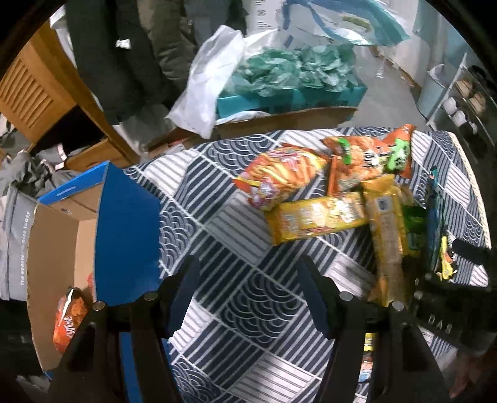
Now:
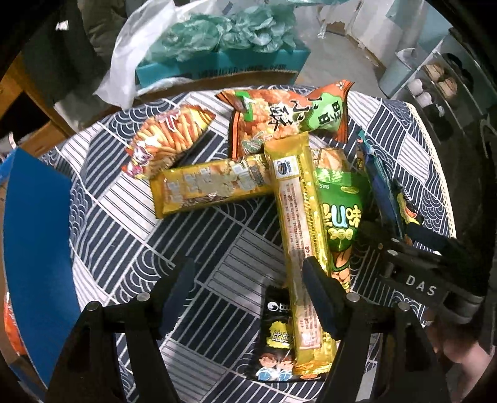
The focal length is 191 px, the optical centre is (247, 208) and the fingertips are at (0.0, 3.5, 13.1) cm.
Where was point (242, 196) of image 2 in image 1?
[344, 227]
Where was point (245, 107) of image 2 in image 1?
[345, 152]
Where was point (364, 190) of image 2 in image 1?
[425, 219]
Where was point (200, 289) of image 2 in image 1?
[302, 306]
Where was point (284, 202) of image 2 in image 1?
[383, 232]
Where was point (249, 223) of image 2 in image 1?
[343, 250]
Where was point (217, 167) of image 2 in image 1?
[324, 203]
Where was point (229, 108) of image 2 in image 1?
[325, 151]
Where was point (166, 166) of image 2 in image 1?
[282, 200]
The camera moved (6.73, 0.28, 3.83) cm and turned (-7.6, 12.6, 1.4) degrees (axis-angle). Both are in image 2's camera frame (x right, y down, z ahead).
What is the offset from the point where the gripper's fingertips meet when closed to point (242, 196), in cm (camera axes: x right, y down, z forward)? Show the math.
Match in image 1: (344, 227)
Lens distortion: too large to triangulate
Estimated depth ≈ 17.0 cm
Right of the camera = (x - centre x) * depth / focal length = (242 - 247) * 17.0 / 191 = -0.4 cm
Down from the camera = (y - centre y) * depth / focal length = (196 - 208) * 17.0 / 191 = -1.1 cm
From the fingertips = (right, down, depth) - fingertips = (-0.4, -1.1, 17.0) - (0.0, 3.5, 13.1) = (-0.4, -4.6, 3.9) cm
Between the fingers? no
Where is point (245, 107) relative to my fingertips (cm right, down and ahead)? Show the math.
Match in image 1: (345, 152)
Lens distortion: too large to triangulate
Estimated depth ≈ 15.3 cm
Right of the camera ≈ -0.1 cm
Down from the camera ≈ -9.1 cm
From the fingertips = (right, down, depth) - fingertips = (-0.1, -9.1, 15.3) - (0.0, 3.5, 13.1) = (-0.1, -12.6, 2.2) cm
Between the fingers? no
